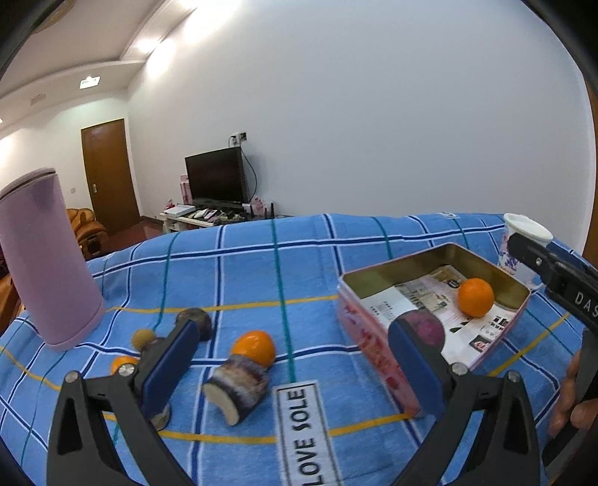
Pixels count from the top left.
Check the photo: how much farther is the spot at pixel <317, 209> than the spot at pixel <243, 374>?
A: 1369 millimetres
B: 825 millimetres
A
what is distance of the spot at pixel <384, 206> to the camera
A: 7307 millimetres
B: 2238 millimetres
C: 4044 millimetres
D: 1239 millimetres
D
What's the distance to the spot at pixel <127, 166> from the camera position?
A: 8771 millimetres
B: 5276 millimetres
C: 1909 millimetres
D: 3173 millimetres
D
